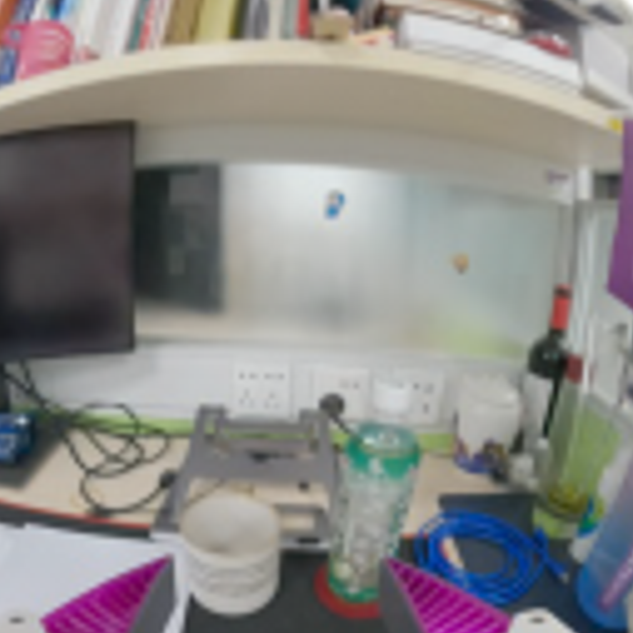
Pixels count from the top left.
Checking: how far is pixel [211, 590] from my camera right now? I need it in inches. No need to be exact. 12in
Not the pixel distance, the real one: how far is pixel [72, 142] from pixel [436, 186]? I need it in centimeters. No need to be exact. 49cm
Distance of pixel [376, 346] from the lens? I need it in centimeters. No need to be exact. 65cm
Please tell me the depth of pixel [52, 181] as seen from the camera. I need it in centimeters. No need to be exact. 47cm
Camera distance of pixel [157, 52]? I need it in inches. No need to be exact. 12in
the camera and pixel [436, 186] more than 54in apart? no
